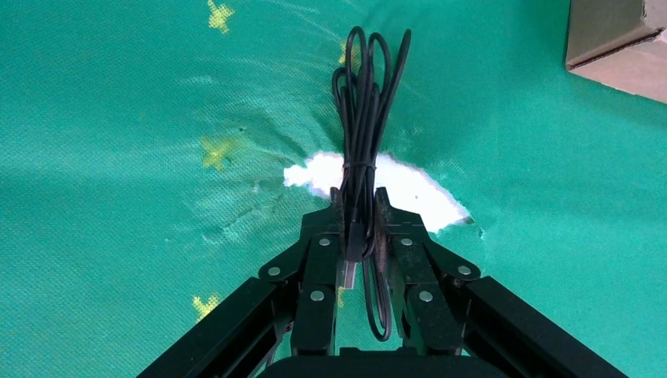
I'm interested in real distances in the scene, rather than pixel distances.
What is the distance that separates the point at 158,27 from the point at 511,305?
0.609 feet

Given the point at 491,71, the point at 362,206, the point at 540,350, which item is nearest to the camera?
the point at 540,350

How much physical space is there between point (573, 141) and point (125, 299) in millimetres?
273

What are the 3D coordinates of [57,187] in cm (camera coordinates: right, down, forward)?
(-12.4, -0.3, 15.1)

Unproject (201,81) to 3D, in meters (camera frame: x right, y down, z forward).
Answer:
(-0.066, -0.055, 0.168)

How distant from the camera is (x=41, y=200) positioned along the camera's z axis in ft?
0.49

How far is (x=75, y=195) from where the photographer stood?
0.15 meters

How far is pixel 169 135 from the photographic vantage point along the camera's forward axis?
0.534ft

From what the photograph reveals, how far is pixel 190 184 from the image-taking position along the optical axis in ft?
0.54

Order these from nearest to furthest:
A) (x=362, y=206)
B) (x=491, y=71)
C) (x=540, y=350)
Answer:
(x=540, y=350), (x=362, y=206), (x=491, y=71)

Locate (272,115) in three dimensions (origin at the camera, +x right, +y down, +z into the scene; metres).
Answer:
(-0.032, -0.039, 0.174)

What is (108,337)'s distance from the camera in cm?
15.3

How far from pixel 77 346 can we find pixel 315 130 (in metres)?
0.15

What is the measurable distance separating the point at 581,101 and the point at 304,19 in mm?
188

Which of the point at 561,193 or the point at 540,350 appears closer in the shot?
the point at 540,350

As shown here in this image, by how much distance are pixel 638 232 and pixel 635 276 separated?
0.03 meters

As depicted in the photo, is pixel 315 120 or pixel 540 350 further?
pixel 315 120

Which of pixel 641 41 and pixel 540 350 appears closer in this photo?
pixel 540 350

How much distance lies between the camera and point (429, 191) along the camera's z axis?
0.643 ft

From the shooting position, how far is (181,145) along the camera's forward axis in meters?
0.16

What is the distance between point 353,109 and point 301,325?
0.391ft

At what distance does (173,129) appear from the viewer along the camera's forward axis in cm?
16.3

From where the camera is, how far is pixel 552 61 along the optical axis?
22.0cm
